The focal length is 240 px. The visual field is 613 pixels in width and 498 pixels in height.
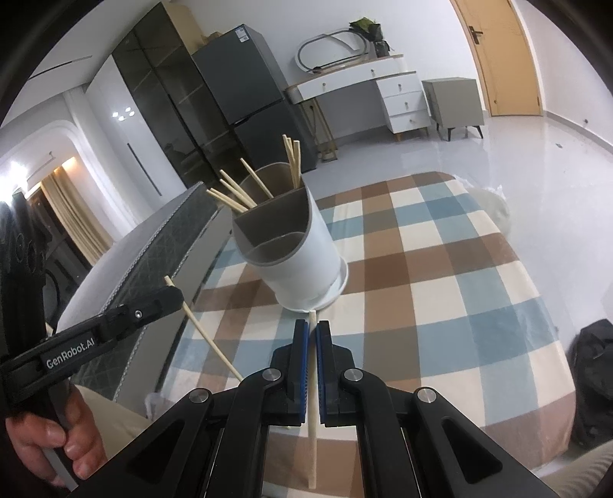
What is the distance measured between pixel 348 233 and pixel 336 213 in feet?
0.276

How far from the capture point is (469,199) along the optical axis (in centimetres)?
35.0

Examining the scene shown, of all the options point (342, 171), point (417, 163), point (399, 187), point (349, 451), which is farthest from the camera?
point (342, 171)

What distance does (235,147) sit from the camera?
1791 millimetres

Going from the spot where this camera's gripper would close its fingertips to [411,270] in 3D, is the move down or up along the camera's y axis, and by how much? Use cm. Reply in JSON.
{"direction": "up", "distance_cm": 3.1}

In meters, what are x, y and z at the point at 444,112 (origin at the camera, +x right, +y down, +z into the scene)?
(0.932, -1.087, 1.205)

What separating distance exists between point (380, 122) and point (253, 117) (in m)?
1.207

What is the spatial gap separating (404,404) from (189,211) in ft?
3.838

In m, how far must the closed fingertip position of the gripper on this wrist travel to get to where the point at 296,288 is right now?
0.157

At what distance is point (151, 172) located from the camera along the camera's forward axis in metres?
1.950

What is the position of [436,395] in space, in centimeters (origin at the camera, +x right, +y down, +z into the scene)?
(4.1, 4.3, 6.2)

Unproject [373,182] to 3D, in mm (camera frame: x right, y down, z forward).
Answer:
(355, -492, 1289)

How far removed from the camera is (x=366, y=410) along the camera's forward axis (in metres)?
0.060

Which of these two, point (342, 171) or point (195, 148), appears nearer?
point (342, 171)

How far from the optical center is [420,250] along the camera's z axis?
0.320 metres

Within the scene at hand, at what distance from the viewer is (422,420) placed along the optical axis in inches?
2.12

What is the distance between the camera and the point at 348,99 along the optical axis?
5.881ft

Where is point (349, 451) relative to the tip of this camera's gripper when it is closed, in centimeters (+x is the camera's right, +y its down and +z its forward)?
(3.4, 14.0, 4.4)

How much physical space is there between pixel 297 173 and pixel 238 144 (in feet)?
6.129

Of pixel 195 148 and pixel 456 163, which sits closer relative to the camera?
pixel 456 163

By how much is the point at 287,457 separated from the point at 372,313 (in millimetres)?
198

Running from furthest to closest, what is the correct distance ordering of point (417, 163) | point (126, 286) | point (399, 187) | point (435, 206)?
1. point (417, 163)
2. point (126, 286)
3. point (399, 187)
4. point (435, 206)

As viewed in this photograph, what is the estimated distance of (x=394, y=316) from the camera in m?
0.266

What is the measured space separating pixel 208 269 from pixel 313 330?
1118 millimetres

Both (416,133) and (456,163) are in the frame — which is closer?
(456,163)

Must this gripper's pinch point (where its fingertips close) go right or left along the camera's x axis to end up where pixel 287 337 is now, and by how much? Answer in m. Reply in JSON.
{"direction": "left", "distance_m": 0.034}

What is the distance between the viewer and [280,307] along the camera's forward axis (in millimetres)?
353
